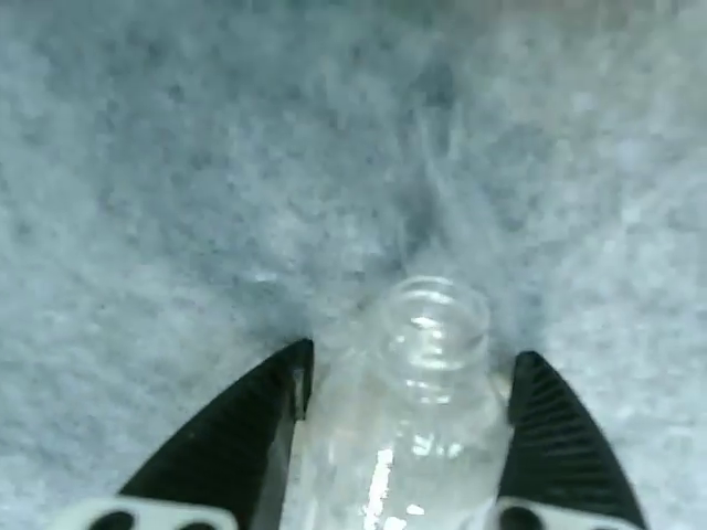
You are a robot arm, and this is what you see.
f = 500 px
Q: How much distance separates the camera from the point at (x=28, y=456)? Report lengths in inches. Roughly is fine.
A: 6 in or so.
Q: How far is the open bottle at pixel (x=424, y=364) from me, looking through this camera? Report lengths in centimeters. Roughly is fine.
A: About 11 cm from the camera.
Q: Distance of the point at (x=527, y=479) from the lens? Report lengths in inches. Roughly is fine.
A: Depth: 3 in.
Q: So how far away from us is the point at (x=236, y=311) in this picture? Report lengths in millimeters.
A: 117 mm from the camera.
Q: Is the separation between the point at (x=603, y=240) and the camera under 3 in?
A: no
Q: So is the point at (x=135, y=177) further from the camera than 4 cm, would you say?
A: yes
